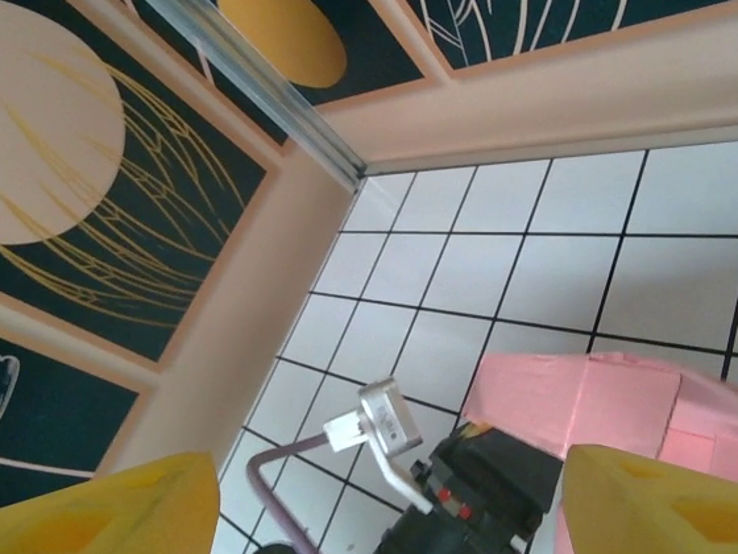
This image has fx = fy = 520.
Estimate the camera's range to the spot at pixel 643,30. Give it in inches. 17.2in.
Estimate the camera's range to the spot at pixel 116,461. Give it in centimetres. 64.4cm.
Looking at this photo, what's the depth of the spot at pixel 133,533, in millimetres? 65mm.
